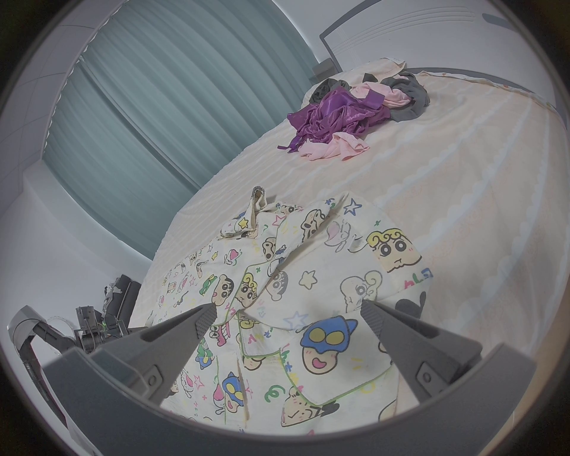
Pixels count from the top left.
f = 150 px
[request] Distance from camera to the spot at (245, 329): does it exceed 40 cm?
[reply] No
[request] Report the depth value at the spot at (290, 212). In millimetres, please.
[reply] Roughly 247 mm from the viewpoint.
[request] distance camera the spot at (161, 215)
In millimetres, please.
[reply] The spot at (161, 215) sits about 1562 mm away.
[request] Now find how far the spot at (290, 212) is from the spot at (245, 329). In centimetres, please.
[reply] approx 18.0 cm
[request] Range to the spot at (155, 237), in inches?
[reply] The spot at (155, 237) sits about 68.1 in away.
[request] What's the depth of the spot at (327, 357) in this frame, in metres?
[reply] Around 0.090 m.
